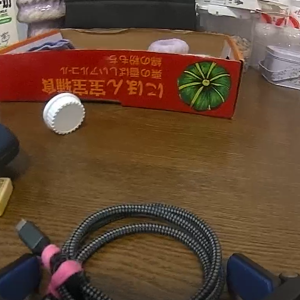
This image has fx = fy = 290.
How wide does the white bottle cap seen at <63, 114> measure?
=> 1.6 in.
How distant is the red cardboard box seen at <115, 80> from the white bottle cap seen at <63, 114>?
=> 3.4 in.
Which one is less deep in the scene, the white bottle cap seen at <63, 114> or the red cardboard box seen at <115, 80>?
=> The white bottle cap.
